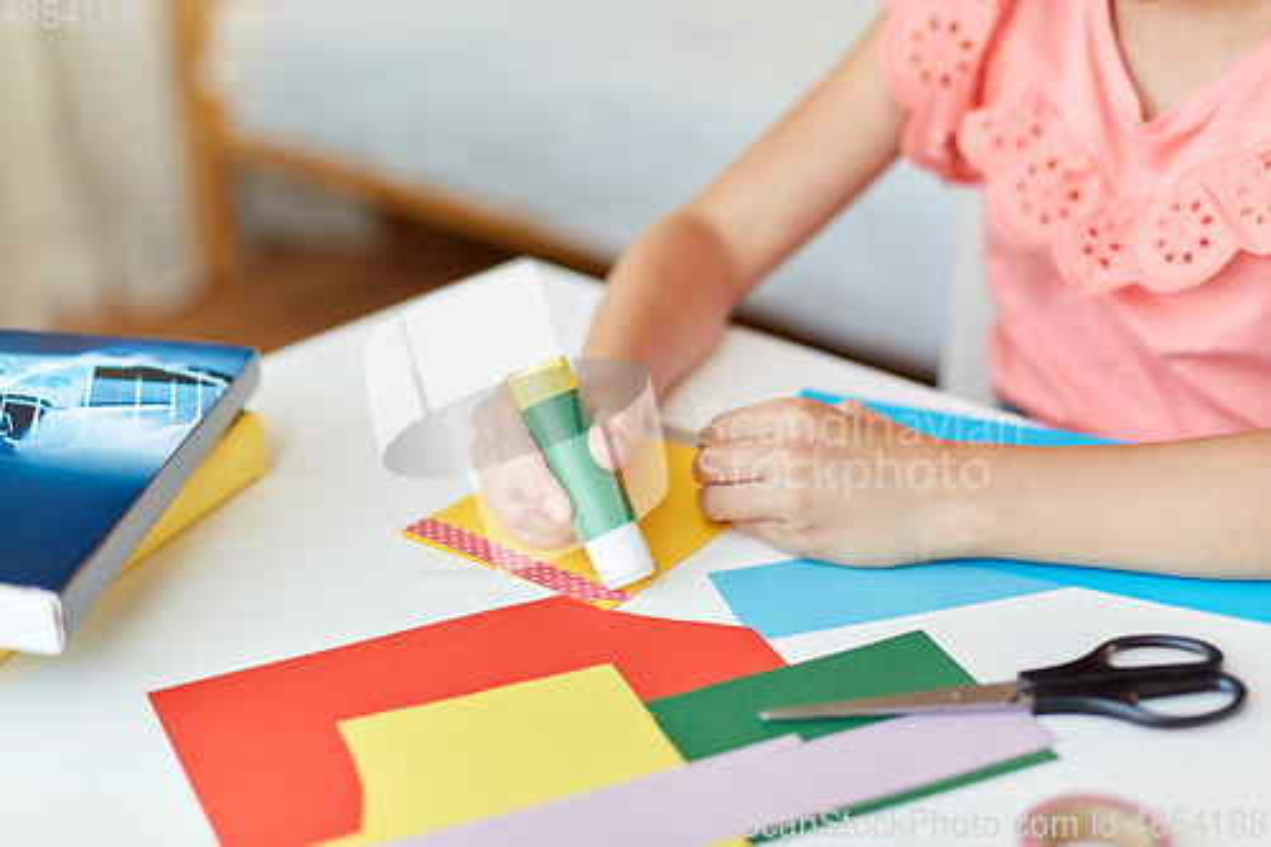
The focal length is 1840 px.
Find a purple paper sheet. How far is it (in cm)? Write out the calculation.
Position in the image: (761, 784)
Opposite edges: (400, 845), (1051, 733)
Size in pixels = sqrt((1051 - 400)^2 + (845 - 733)^2) = 661 px
True size: about 20.7 cm
Depth = focal length * true size / size in pixels = 1840 * 20.7 / 661 = 57.6 cm
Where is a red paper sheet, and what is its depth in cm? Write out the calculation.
Position in the image: (303, 700)
Opposite edges: (181, 761), (756, 634)
Size in pixels = sqrt((756 - 181)^2 + (761 - 634)^2) = 589 px
True size: about 20.0 cm
Depth = focal length * true size / size in pixels = 1840 * 20.0 / 589 = 62.5 cm
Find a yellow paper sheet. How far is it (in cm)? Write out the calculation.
Position in the image: (499, 751)
Opposite edges: (362, 782), (652, 718)
Size in pixels = sqrt((652 - 362)^2 + (782 - 718)^2) = 297 px
True size: about 9.6 cm
Depth = focal length * true size / size in pixels = 1840 * 9.6 / 297 = 59.5 cm
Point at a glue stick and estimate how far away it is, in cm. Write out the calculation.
Position in the image: (583, 474)
Opposite edges: (532, 367), (634, 581)
Size in pixels = sqrt((634 - 532)^2 + (581 - 367)^2) = 237 px
True size: about 8.7 cm
Depth = focal length * true size / size in pixels = 1840 * 8.7 / 237 = 67.5 cm
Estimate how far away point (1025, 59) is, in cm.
85.4
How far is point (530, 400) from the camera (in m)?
0.69
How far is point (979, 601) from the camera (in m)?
0.67
